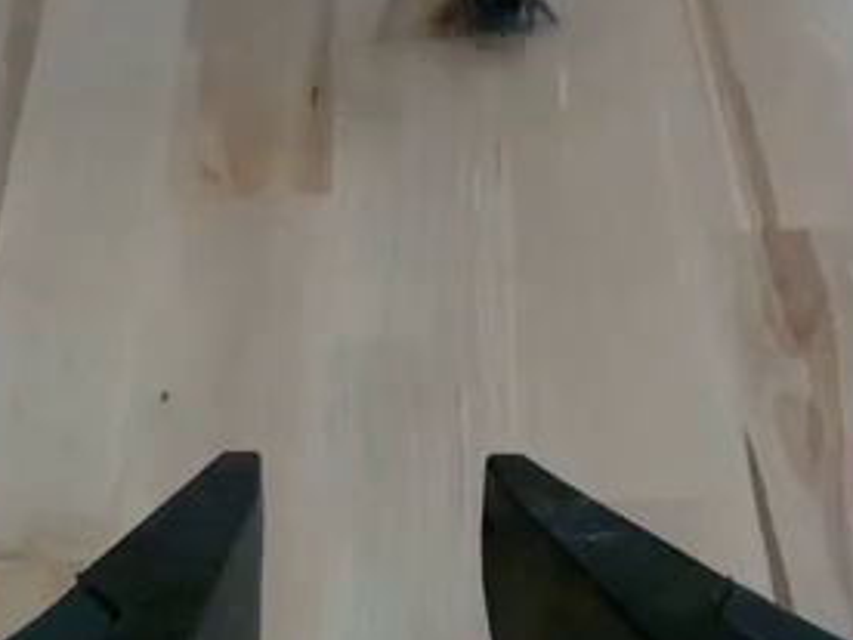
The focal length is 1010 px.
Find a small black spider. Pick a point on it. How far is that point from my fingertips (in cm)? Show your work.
Where the fingertips would meet: pixel (391, 518), depth ≈ 10.9 cm
Small black spider: pixel (492, 7), depth ≈ 27.3 cm
Ahead = object depth - fingertip depth = 27.3 - 10.9 = 16.4 cm
Right of the fingertips ≈ 4.3 cm
Down from the fingertips ≈ -11.0 cm
Total distance = sqrt(ahead^2 + right^2 + down^2) = sqrt(16.4^2 + 4.3^2 + (-11.0)^2) = 20.2 cm
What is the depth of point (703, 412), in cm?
21.1
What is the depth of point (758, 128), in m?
0.243
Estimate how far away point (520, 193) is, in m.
0.243
